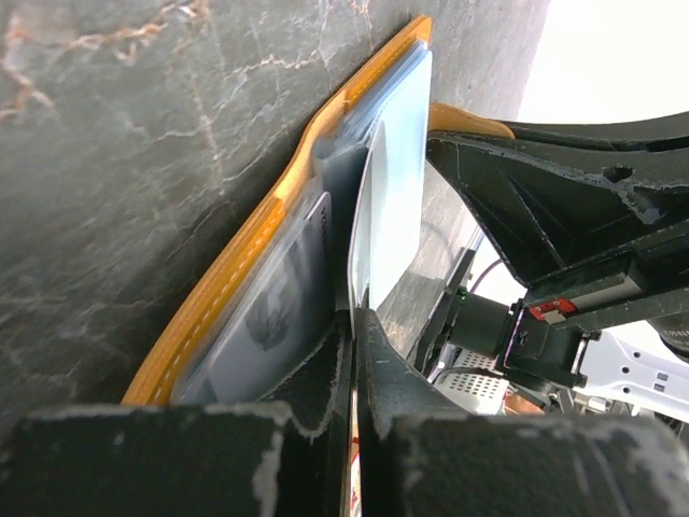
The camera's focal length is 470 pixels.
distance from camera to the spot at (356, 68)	12.8 cm
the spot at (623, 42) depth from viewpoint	56.4 cm
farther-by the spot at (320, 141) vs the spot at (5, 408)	4.9 cm
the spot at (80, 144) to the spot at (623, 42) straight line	68.1 cm
